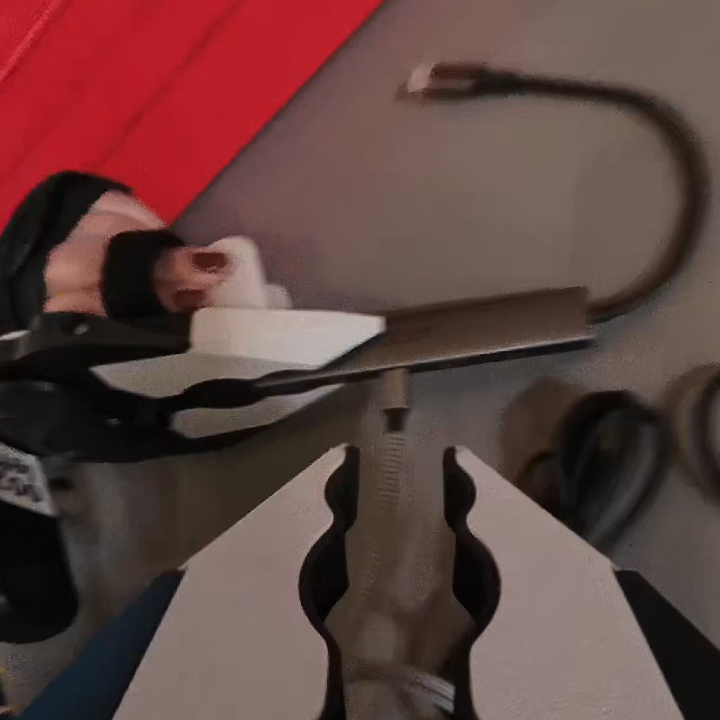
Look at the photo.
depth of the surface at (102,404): 25cm.
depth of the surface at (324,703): 7cm.
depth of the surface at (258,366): 22cm.
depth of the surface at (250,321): 22cm.
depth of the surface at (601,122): 25cm.
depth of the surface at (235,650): 8cm.
